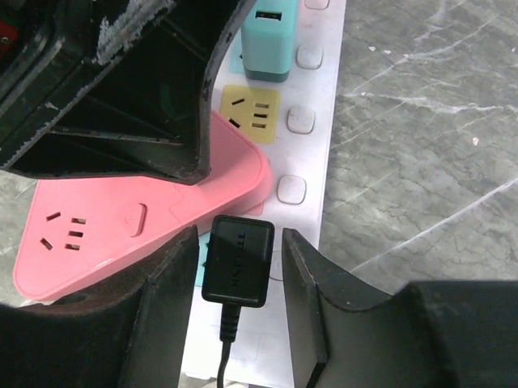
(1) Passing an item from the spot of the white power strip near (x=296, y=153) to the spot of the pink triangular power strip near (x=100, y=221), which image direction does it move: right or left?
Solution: left
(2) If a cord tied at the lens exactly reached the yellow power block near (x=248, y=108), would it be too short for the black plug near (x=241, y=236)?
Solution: no
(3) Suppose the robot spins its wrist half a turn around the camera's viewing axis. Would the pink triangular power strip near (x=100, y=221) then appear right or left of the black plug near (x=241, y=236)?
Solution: right
